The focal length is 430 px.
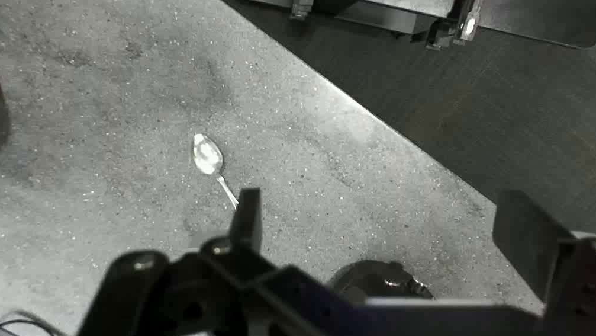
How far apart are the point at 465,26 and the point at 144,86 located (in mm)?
421

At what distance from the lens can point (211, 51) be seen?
0.56 meters

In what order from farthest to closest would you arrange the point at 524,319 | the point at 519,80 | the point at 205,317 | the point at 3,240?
the point at 519,80 → the point at 3,240 → the point at 205,317 → the point at 524,319

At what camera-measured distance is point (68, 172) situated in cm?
58.2

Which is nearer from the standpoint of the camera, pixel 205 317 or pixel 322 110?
pixel 205 317

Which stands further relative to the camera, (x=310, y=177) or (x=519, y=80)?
(x=519, y=80)

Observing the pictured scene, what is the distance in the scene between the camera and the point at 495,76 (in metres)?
1.59

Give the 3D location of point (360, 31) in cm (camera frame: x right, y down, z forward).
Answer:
(21.8, -47.9, 151.5)

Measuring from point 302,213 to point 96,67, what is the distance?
33.5 cm

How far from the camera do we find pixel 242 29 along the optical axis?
552 mm

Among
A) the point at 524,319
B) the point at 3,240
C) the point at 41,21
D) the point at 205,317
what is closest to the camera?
the point at 524,319

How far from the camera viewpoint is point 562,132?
5.448 feet

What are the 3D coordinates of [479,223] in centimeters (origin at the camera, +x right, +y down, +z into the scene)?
(26.8, 8.1, 64.9)

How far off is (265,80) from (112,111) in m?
0.20

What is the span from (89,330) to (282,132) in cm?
51.2

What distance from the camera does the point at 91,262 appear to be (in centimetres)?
61.8

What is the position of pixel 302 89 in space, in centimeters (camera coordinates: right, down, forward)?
(0.5, -10.5, 57.7)

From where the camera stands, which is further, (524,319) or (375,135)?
(375,135)

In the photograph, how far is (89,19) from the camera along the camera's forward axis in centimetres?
53.4

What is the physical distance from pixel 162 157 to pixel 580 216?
1.77 m

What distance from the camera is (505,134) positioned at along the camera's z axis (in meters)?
1.65

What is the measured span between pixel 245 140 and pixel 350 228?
199 millimetres

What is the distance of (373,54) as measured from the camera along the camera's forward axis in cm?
153.9
